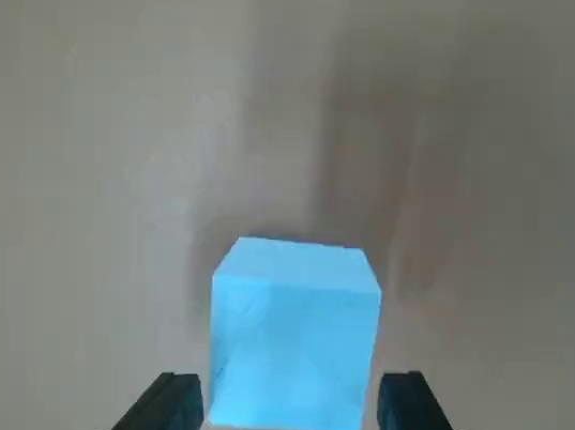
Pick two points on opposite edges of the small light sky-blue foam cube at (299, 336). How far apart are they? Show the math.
Physical size ≈ 6.0 cm
Endpoints: (210, 330), (374, 342)
Apparent size = sqrt((374 - 210)^2 + (342 - 330)^2) = 164 px
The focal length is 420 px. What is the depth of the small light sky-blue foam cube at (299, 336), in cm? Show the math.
Distance = focal length * physical size / apparent size = 420 * 6.0 / 164 = 15.4 cm
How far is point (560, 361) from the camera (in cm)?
22.3
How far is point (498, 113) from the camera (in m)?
0.187
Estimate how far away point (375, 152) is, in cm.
19.0
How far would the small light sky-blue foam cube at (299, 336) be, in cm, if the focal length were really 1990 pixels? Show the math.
Distance = focal length * physical size / apparent size = 1990 * 6.0 / 164 = 72.8 cm
